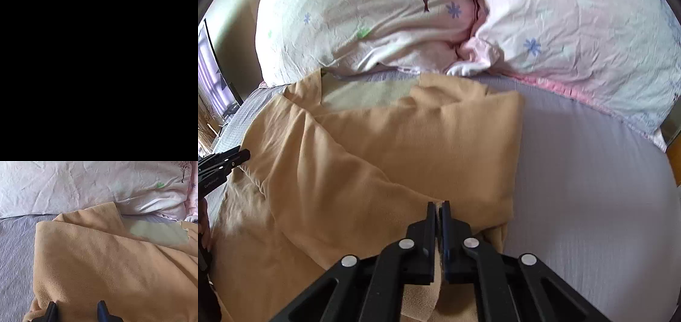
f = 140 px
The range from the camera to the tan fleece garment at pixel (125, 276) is 16.0 cm.
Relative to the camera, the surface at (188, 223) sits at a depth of 30.5 cm.
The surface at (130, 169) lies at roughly 22.8 cm from the camera.
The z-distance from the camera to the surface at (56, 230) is 19.3 cm.
